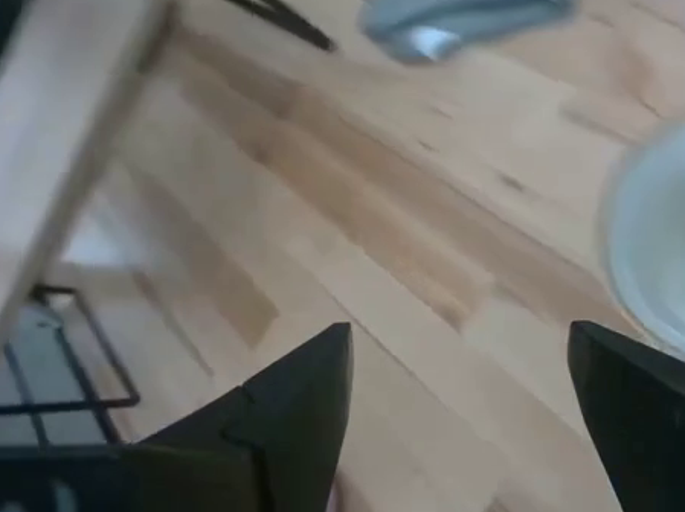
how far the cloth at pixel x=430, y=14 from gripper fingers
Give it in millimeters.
331
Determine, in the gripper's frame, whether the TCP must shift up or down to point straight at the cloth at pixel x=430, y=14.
up
